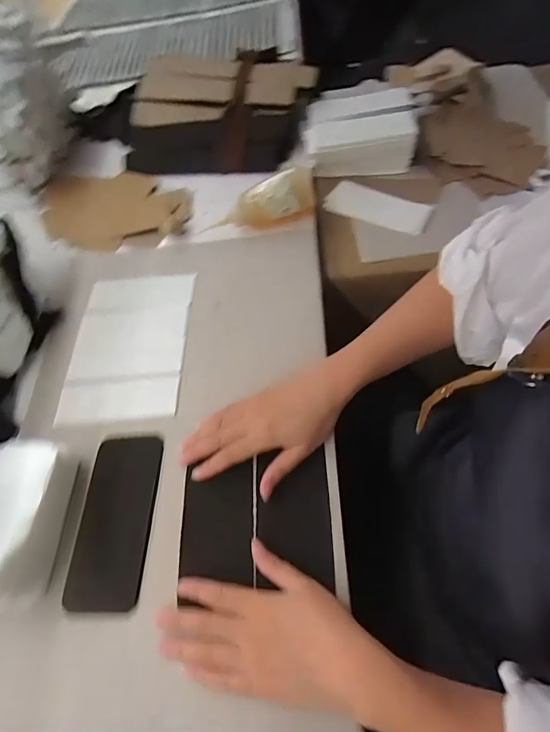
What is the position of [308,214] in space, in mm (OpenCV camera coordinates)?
(46, -210, 584)

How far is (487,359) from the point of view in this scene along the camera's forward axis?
1.407 ft

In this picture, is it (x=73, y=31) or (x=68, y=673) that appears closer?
(x=68, y=673)

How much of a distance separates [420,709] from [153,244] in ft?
1.951

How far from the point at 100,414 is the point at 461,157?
60.8cm

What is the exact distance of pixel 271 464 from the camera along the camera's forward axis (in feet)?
1.338

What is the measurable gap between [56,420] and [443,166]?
2.052ft

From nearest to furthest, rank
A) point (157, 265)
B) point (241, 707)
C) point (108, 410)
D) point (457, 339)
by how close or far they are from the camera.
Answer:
point (241, 707)
point (457, 339)
point (108, 410)
point (157, 265)

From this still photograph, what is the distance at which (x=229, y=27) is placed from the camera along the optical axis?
3.381ft

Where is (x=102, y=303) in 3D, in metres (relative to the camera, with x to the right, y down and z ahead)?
(-0.231, -0.084, 0.572)

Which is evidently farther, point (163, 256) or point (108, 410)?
point (163, 256)

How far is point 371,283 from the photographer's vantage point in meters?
0.566

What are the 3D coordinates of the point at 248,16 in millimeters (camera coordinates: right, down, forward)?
(-61, -825, 999)

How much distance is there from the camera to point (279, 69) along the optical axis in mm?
658

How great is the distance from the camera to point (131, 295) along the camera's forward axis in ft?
1.876

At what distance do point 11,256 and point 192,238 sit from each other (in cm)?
22.6

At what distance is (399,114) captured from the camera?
0.607 metres

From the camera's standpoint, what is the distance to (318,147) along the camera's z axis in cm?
61.3

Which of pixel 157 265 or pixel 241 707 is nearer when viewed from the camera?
pixel 241 707

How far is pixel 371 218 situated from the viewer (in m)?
0.608

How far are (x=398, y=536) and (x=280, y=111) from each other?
2.051 feet

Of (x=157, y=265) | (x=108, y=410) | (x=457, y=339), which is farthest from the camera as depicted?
(x=157, y=265)

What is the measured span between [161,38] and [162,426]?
1060mm
